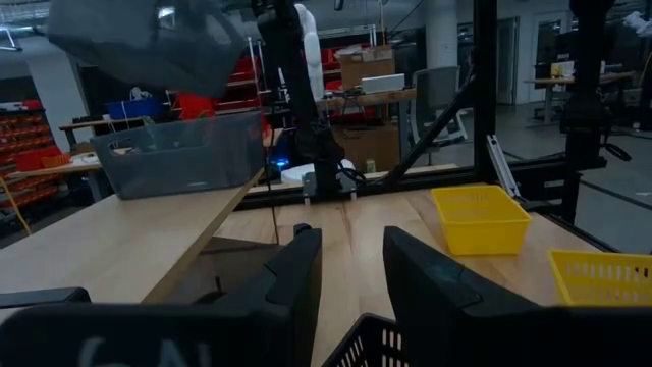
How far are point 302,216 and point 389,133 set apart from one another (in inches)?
86.30

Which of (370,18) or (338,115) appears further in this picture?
(370,18)

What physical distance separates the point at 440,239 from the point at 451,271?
20.06 inches

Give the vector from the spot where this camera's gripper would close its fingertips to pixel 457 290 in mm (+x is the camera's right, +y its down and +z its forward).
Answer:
(16, 1, -45)

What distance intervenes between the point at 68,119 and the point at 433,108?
4.767 m

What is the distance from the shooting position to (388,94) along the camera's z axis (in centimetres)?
242.7

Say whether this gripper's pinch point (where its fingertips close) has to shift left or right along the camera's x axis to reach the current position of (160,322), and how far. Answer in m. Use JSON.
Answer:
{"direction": "left", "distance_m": 0.027}

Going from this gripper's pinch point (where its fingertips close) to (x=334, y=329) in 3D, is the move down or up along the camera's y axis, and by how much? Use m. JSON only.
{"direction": "down", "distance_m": 0.145}

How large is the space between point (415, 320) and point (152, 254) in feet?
0.797

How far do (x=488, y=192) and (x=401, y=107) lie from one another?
223.4 cm

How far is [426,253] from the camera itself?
0.270 ft

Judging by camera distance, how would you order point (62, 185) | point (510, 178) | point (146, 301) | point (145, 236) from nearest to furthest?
1. point (146, 301)
2. point (145, 236)
3. point (510, 178)
4. point (62, 185)

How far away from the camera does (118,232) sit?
31.7cm

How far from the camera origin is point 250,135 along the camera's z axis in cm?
44.8

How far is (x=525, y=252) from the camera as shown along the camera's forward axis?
1.599ft

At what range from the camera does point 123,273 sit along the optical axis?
0.777 feet

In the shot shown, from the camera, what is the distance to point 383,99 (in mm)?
2423

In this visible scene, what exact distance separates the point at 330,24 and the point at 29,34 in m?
3.960

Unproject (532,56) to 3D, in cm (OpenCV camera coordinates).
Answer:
(291.2, -185.7, 465.9)

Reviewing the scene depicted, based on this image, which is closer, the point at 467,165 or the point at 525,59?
the point at 467,165

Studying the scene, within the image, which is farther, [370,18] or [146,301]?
[370,18]

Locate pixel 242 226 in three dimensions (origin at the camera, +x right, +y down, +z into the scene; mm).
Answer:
(-180, 85, 699)

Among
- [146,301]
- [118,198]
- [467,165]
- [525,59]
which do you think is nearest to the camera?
[146,301]

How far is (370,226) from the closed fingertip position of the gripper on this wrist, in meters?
0.531

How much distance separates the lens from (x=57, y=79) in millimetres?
4357

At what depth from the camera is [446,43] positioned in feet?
14.902

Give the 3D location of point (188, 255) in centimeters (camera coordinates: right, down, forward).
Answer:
(-11.1, 5.5, 26.3)
